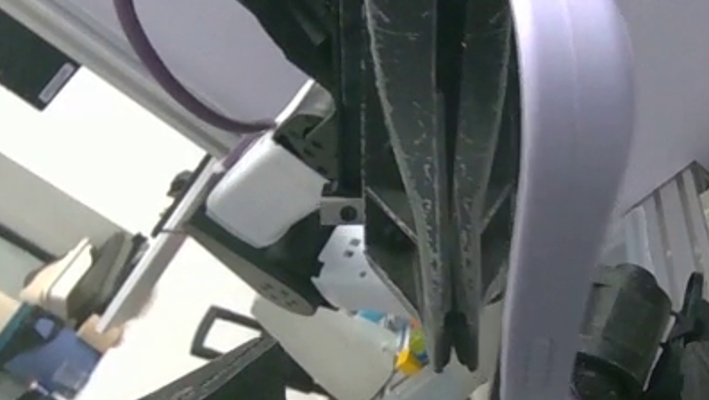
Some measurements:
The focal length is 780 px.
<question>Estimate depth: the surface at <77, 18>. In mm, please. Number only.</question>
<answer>787</answer>
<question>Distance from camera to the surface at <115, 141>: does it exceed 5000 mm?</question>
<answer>No</answer>
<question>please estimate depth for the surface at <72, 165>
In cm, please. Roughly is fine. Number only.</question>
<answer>326</answer>
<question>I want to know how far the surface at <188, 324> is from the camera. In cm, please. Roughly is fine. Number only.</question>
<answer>309</answer>
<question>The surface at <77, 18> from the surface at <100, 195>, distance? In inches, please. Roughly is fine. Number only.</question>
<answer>101</answer>
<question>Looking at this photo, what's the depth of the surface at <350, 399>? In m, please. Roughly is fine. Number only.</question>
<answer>1.09</answer>
